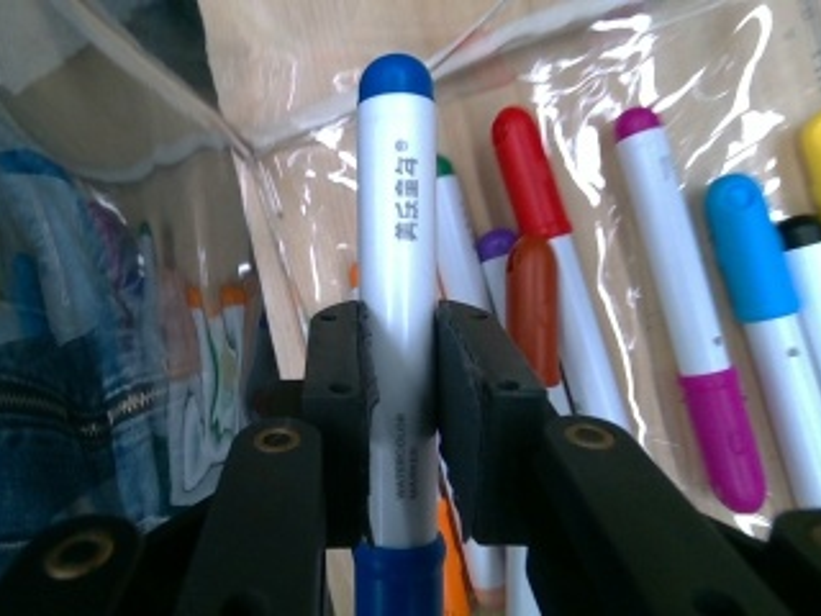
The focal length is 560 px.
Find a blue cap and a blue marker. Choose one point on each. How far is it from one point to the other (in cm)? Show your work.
Blue cap: pixel (750, 255), depth ≈ 17.4 cm
Blue marker: pixel (393, 288), depth ≈ 9.4 cm
Gap in the image plane ≈ 11.9 cm
Depth gap = 17.4 − 9.4 = 8.0 cm
Distance = √(gap in the image plane² + depth gap²) = √(11.9² + 8.0²) = 14.3 cm
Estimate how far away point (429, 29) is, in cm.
20.4
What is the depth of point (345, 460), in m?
0.072
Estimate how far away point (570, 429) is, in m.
0.068
